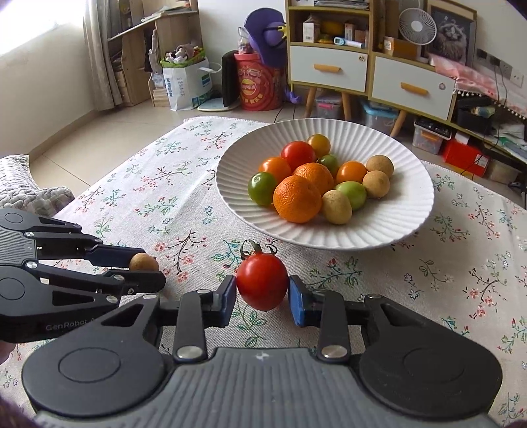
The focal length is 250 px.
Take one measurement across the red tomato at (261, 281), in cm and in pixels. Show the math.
Actual size ≈ 3.3 cm
Endpoints: (256, 309), (267, 252)
Size in pixels = √((267 − 256)² + (309 − 252)²) = 58 px
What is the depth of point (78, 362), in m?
0.04
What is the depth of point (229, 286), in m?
0.12
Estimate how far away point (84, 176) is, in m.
0.98
